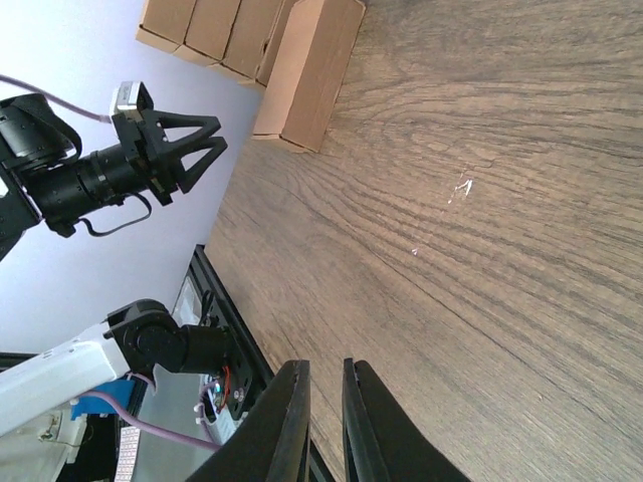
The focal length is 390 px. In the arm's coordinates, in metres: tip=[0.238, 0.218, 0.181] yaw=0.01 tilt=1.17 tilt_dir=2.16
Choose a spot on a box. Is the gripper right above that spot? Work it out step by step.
Box: at (323, 27)
Going straight down, the gripper lands at: (607, 404)
Gap right in the image ≈ -0.156 m
Gap up in the image ≈ 0.401 m
Image right, in the arm's axes = (cos(yaw), sin(yaw)) = (cos(0.01), sin(0.01)) = (1.000, 0.010)
Image up, in the arm's axes = (-sin(yaw), cos(yaw)) = (-0.010, 1.000)
Move = gap right * image right + gap up * image up = -0.156 * (1.000, 0.010) + 0.401 * (-0.010, 1.000) = (-0.160, 0.399) m
New position = tip + move = (0.238, 0.218) + (-0.160, 0.399) = (0.078, 0.617) m
Distance to move = sqrt((-0.160)^2 + 0.399^2) = 0.430 m
Lined up (within 0.02 m)? 0.430 >= 0.02, so no
